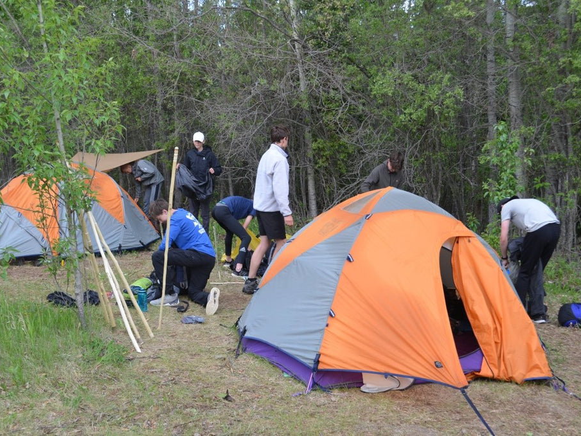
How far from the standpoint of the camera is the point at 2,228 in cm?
799

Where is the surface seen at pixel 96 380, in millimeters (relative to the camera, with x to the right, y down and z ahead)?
(-1381, 1153, 3975)

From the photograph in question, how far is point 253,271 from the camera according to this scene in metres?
6.15

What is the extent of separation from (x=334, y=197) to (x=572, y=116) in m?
3.92

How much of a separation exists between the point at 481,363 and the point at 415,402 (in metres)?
0.73

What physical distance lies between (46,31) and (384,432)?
3.83 m

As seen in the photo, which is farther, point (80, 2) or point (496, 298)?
point (80, 2)

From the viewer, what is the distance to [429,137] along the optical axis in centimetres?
939

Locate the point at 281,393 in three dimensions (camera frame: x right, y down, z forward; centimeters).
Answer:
(-6, 122, 389)

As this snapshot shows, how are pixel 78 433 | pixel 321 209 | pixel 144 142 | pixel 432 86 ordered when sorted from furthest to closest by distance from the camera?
pixel 144 142, pixel 321 209, pixel 432 86, pixel 78 433

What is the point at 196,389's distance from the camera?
3925mm

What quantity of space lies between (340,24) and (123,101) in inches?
207

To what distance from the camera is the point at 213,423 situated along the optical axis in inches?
137

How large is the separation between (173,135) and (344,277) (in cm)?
770

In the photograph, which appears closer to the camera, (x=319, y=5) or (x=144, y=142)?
(x=319, y=5)

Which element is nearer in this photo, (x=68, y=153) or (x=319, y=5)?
(x=68, y=153)

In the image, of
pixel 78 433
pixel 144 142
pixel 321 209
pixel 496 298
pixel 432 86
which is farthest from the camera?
pixel 144 142

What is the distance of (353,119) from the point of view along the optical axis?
926cm

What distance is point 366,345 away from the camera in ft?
13.1

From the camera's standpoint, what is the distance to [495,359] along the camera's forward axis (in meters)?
4.14

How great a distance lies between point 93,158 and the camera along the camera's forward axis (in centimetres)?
897

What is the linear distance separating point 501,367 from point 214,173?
17.8 feet

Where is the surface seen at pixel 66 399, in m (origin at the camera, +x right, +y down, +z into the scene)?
(-1.47, 1.19, 3.67)
